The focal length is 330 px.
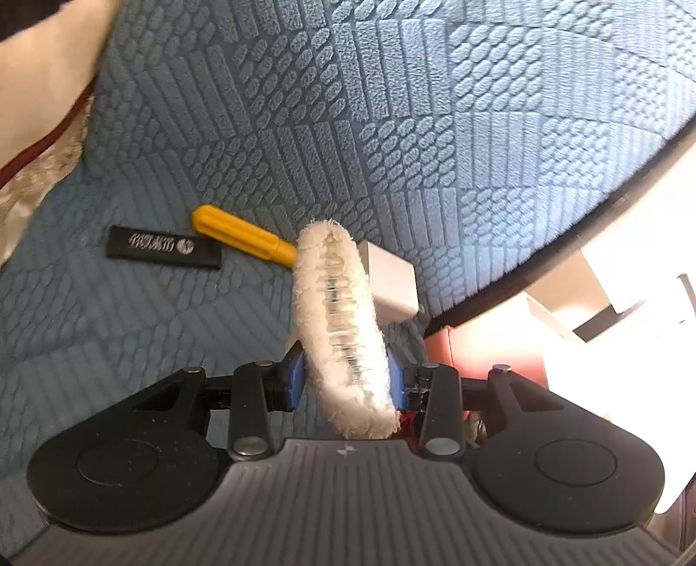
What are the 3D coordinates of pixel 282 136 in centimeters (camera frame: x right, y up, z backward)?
(-4.0, 8.3, -18.4)

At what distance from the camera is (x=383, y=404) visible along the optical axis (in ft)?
0.380

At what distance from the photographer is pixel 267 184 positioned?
0.210 metres

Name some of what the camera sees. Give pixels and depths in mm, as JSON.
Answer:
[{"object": "fluffy white wheel", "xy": [339, 322], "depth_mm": 134}, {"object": "blue cushion", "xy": [435, 131], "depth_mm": 182}]

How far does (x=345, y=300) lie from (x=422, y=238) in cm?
13.1

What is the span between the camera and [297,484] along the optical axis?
0.160ft

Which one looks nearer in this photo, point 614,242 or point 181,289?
point 181,289

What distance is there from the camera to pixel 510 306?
265 mm

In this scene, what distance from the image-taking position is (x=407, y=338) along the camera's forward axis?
0.308 m

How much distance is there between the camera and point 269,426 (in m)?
0.068

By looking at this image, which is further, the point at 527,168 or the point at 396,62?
the point at 527,168

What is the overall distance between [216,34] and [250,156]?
0.275 feet

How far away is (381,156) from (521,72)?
0.106 m

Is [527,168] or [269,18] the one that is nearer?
[269,18]

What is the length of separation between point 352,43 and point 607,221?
0.244 metres

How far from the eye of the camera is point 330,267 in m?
0.145

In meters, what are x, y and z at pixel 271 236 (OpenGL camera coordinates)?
(-0.058, 0.028, -0.236)

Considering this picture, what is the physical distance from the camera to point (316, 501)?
4.5 centimetres
